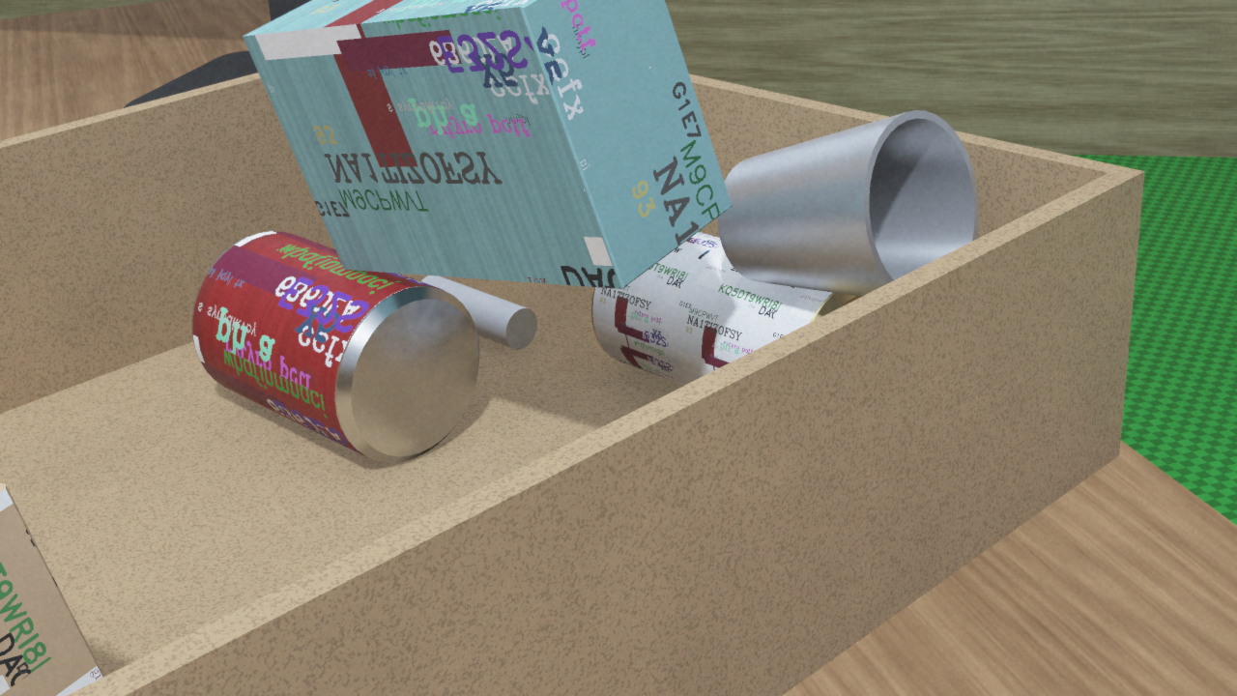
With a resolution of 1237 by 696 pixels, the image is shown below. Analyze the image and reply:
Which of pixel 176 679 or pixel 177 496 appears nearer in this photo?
pixel 176 679

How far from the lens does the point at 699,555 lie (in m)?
0.496

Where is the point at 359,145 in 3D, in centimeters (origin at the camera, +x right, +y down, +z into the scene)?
(-9.8, -7.6, 64.2)

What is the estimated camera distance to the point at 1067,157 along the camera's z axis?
0.654 meters

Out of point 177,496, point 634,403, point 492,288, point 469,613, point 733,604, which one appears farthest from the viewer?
point 492,288

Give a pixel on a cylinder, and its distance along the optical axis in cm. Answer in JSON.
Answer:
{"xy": [492, 314], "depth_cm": 79.3}

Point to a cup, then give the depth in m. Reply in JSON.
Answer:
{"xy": [826, 209], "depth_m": 0.619}

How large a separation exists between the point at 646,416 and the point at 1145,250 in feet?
7.213

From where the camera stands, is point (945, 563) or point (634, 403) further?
point (634, 403)

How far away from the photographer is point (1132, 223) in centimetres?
63.9

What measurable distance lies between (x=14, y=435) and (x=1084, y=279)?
1.480 feet

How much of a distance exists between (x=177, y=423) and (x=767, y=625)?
0.321 m

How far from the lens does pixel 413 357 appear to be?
2.234 ft

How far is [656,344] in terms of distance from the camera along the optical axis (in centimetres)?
72.3

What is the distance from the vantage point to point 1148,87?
2.865 m

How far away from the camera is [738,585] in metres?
0.515

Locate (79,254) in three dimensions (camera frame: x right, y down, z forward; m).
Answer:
(-0.242, -0.042, 0.765)

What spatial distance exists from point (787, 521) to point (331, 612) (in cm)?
17.4

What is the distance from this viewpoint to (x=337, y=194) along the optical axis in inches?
26.38
